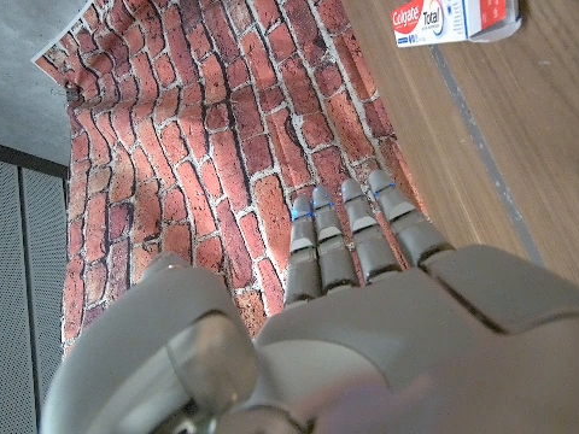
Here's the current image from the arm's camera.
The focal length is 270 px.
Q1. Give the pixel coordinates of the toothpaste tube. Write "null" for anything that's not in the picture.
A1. (x=455, y=18)

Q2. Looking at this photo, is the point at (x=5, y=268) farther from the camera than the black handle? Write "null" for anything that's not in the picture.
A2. null

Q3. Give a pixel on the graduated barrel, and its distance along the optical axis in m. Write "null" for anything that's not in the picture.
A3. null

